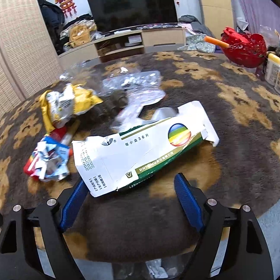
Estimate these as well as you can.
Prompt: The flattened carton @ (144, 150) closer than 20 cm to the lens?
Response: Yes.

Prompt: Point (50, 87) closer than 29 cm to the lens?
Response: No.

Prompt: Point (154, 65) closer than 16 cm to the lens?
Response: No.

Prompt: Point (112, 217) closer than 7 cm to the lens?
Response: No.

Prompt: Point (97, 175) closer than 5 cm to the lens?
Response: No.

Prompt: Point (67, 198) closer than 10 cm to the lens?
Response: Yes.

